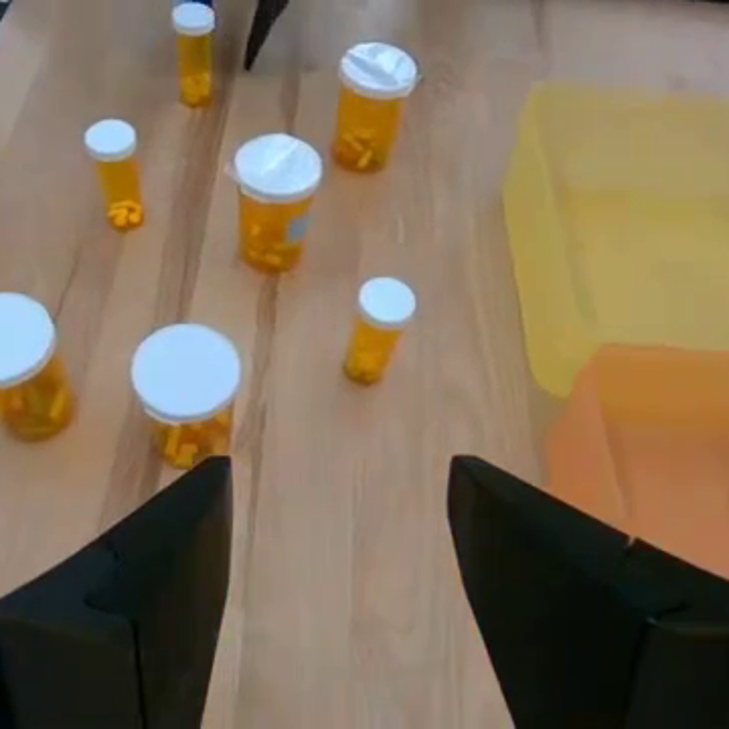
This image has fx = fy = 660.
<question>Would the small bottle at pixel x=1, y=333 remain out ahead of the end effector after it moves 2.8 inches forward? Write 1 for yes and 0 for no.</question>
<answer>1</answer>
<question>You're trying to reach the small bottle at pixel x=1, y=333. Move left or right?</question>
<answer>Left.</answer>
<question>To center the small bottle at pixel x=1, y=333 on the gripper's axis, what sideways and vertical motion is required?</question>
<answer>Left 0.128 meters, down 0.028 meters.</answer>
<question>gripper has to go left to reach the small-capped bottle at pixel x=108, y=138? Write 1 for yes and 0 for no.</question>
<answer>1</answer>
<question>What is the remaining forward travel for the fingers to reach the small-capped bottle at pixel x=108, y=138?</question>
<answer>Approximately 0.273 meters.</answer>
